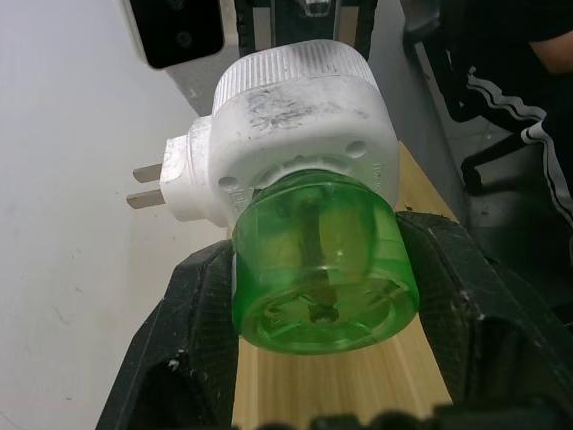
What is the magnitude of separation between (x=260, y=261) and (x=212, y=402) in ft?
0.091

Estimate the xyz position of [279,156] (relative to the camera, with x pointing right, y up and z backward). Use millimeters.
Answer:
(-2, 14, -97)

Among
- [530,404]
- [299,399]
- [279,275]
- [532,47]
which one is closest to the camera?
[530,404]

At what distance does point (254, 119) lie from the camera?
99mm

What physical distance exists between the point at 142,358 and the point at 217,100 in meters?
0.076

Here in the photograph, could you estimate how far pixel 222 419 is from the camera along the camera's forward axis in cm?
7.3

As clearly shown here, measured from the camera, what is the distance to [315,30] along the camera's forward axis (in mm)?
142

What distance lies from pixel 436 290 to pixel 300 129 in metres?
0.047

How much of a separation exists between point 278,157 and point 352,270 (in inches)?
1.41

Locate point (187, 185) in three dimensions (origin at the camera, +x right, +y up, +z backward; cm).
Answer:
(-3.0, 0.9, -12.0)

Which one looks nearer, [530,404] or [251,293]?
[530,404]

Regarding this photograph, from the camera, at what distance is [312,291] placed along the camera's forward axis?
3.10 inches

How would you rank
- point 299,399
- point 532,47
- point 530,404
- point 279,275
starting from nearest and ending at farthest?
1. point 530,404
2. point 279,275
3. point 299,399
4. point 532,47

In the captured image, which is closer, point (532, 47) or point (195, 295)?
point (195, 295)

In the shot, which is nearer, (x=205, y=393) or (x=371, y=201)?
(x=205, y=393)

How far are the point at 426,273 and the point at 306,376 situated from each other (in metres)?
0.244

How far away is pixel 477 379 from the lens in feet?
0.218

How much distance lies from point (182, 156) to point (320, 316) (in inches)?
2.70

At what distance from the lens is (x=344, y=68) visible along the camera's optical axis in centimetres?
11.1

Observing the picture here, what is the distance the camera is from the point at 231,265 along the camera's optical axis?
0.091 m

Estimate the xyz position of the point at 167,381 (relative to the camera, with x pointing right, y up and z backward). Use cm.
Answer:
(-1.9, -2.7, -6.3)

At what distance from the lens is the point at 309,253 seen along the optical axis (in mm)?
78

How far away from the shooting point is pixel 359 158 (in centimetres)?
10.2
